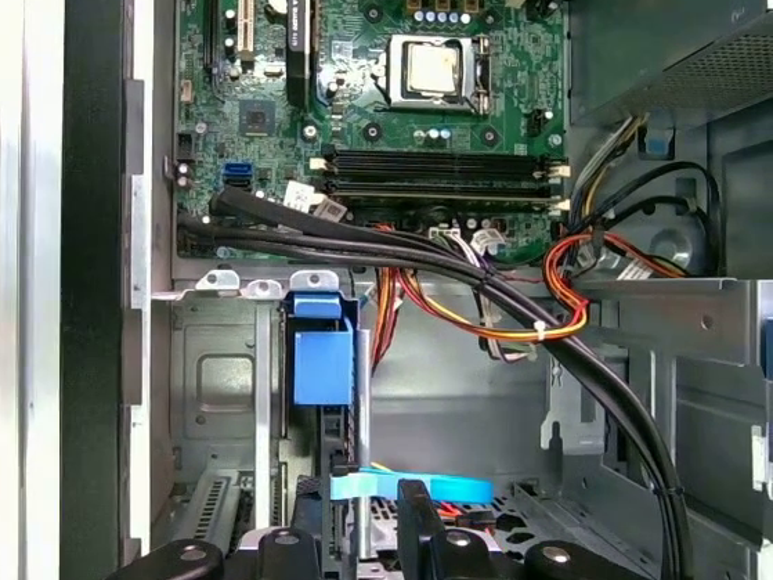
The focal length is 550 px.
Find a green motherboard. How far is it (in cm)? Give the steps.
Pixel: (421, 111)
Edges: (177, 103), (563, 103)
Span in pixels = 563 - 177 = 386 px
Physical span ≈ 24.5 cm
Depth = focal length × physical span / span in pixels = 550 × 24.5 / 386 = 34.9 cm
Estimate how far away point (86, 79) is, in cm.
17.4
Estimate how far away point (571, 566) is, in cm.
10.1
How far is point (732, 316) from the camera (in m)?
0.22
